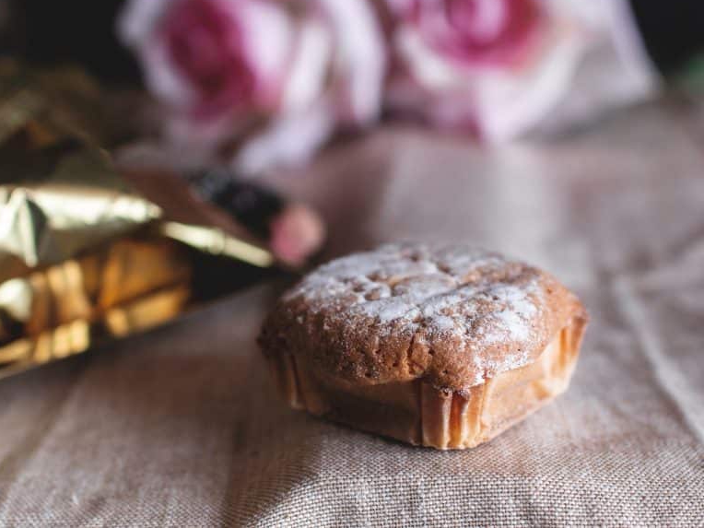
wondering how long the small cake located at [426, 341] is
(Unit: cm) 7.0 cm
